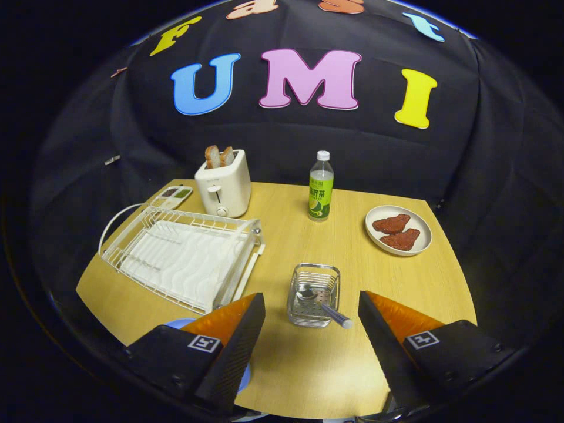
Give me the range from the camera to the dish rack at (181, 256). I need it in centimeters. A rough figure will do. 41 centimeters
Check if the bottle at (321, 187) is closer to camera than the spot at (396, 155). yes
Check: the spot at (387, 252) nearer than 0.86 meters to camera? yes
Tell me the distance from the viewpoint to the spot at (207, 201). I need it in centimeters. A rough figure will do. 49 centimeters
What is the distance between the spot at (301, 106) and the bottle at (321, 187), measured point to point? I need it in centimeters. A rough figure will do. 37 centimeters
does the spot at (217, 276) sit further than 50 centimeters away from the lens no
